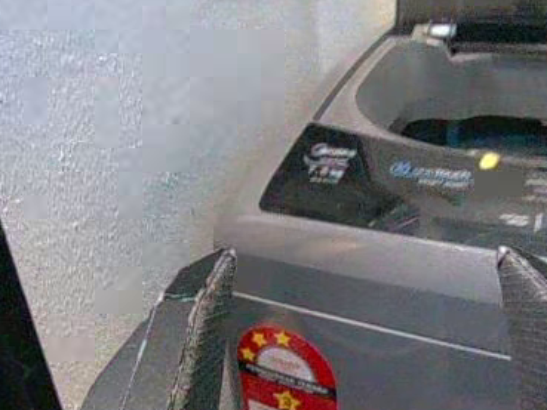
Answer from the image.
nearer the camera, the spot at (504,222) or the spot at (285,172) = spot at (504,222)
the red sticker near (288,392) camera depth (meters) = 0.412
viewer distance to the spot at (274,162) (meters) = 0.424
